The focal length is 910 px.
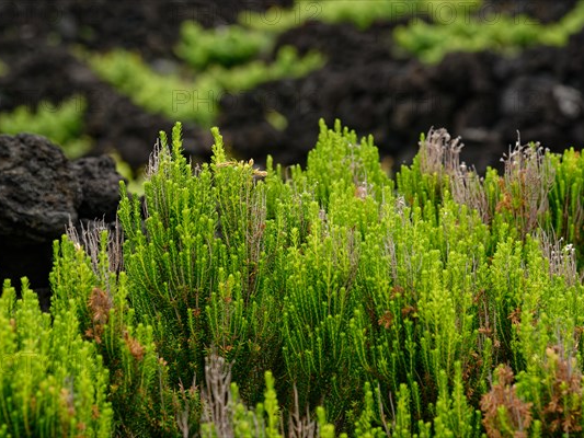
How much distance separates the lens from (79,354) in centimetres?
376

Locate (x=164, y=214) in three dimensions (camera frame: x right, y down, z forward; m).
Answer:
(-0.65, -0.03, 4.63)

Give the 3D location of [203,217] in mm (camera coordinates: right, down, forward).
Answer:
(-436, -8, 4444)

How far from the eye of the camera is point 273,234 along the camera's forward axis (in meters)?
4.65

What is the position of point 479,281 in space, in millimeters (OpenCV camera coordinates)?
(921, 310, 4470)

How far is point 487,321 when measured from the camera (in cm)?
435

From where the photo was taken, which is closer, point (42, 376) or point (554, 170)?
point (42, 376)

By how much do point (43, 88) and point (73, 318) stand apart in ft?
40.1

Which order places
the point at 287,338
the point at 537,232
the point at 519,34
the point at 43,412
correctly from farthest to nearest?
the point at 519,34, the point at 537,232, the point at 287,338, the point at 43,412

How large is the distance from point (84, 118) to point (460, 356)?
11.4m

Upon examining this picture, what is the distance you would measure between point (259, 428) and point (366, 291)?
1.07 m

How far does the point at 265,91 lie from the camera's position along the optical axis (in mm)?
15331

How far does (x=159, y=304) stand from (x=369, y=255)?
106 cm

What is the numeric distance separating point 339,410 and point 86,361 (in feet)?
4.08

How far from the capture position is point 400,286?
4.28 m

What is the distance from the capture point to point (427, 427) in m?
3.73

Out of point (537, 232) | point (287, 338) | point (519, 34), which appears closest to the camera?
point (287, 338)

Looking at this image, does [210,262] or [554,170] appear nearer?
[210,262]

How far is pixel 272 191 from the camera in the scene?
18.3ft

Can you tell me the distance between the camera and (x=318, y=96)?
14578mm

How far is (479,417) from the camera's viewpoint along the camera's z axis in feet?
12.7

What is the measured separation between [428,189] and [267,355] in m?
2.14

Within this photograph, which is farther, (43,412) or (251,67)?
(251,67)
